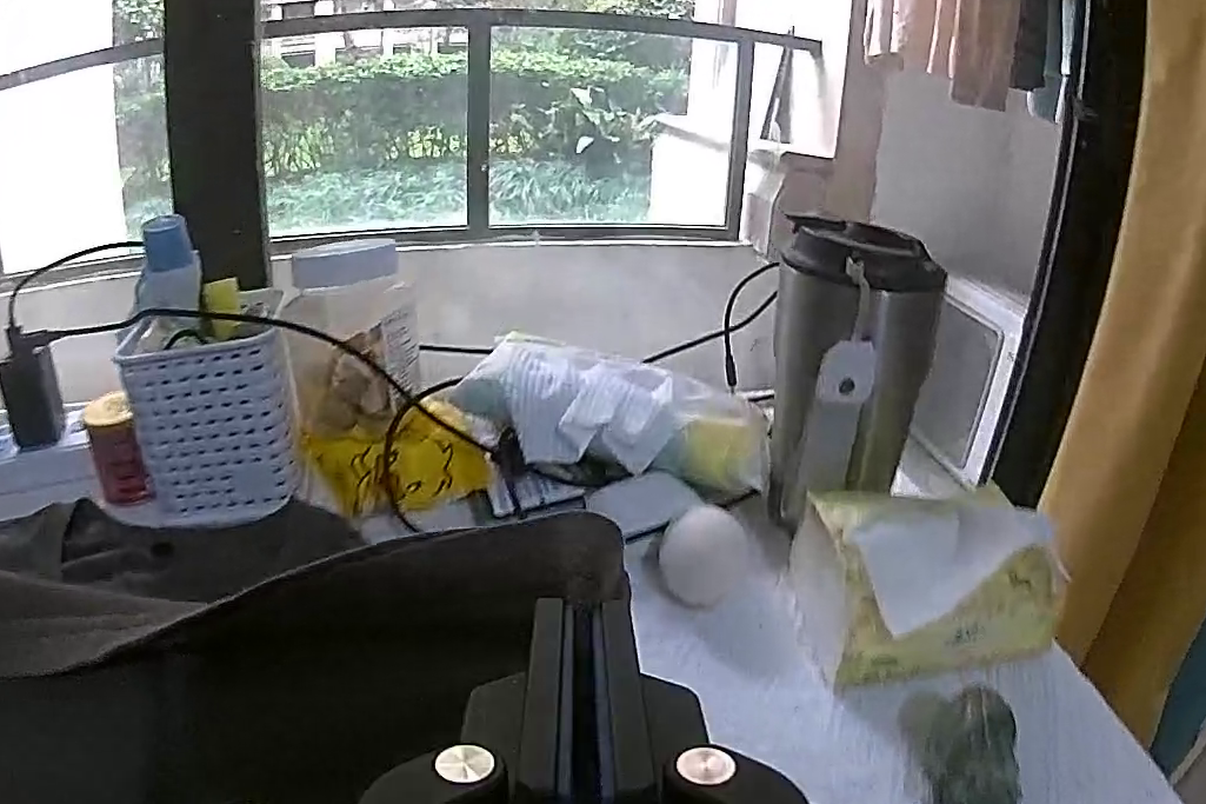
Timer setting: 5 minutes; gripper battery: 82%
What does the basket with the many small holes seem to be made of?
Plastic
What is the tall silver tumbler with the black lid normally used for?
Holding drinks
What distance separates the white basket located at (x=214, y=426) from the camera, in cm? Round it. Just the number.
36
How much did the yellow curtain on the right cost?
I can't tell the curtain's price from a photo.
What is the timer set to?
The timer is set to 5 minutes.
